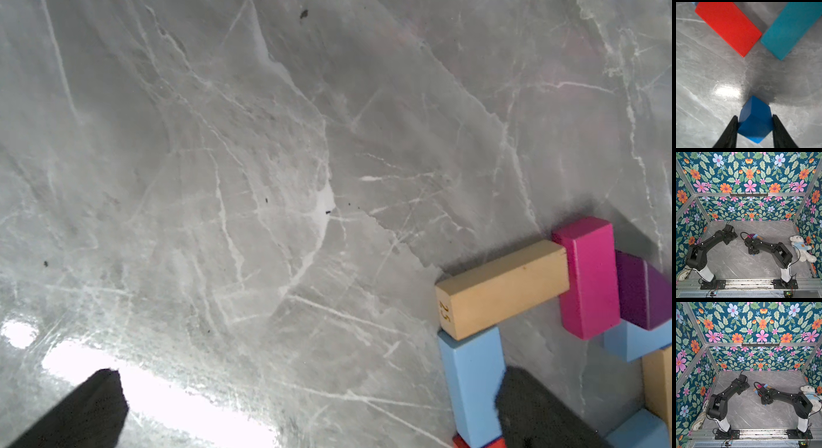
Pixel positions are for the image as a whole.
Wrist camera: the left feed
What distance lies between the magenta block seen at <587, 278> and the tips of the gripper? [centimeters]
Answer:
About 19.8 centimeters.
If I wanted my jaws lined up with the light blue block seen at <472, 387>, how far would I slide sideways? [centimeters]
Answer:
7.9 centimeters to the right.
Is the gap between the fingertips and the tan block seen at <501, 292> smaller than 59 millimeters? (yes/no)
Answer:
No.
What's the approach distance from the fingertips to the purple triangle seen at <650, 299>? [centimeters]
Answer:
About 10.2 centimeters.
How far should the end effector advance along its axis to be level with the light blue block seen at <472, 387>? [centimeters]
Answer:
About 7.3 centimeters.
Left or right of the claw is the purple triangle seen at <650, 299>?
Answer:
Right.
